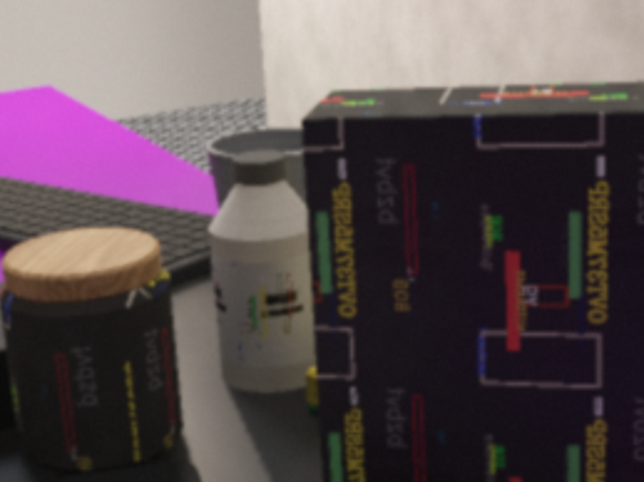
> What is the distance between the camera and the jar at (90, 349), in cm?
66 centimetres.
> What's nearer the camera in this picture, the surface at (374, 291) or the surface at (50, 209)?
The surface at (374, 291).
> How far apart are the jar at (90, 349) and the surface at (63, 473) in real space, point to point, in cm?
8 centimetres.
